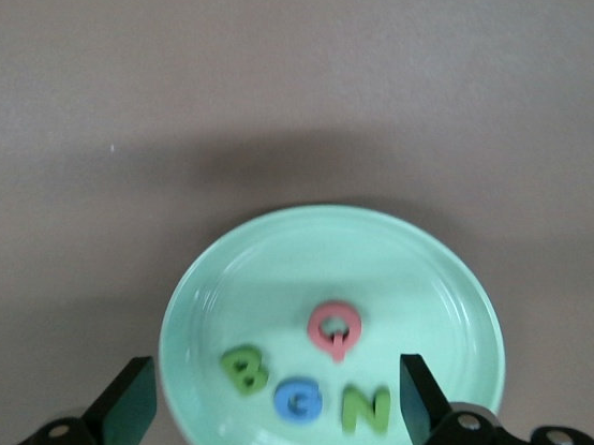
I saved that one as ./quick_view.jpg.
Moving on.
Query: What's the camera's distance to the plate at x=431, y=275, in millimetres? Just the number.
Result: 234
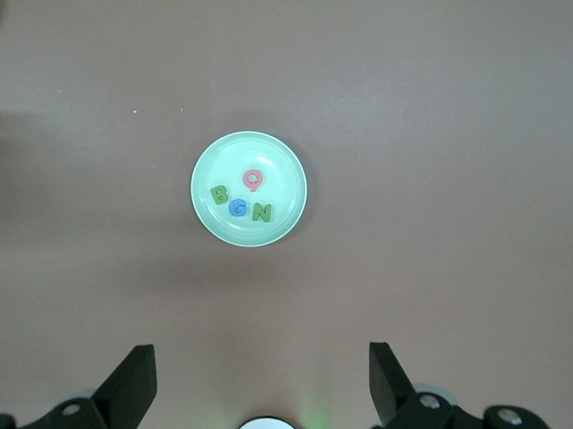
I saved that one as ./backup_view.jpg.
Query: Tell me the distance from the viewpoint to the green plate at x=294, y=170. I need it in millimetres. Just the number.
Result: 624
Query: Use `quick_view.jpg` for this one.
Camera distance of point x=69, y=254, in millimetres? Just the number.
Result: 266
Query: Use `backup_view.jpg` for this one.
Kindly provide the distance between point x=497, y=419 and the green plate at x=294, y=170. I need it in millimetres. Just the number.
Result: 547
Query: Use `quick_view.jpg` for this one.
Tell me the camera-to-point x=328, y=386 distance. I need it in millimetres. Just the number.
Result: 266
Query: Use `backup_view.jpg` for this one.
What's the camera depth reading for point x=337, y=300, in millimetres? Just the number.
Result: 674
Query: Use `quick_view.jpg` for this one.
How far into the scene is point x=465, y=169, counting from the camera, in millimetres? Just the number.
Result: 227
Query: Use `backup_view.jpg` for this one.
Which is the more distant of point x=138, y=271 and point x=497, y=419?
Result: point x=138, y=271
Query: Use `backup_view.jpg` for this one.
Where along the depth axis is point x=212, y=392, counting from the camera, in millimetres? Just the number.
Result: 708
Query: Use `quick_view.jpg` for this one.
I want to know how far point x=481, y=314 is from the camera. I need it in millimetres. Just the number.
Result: 225
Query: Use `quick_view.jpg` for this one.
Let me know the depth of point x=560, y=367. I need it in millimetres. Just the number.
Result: 250
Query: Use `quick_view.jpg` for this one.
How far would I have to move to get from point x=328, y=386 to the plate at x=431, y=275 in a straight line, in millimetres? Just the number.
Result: 99
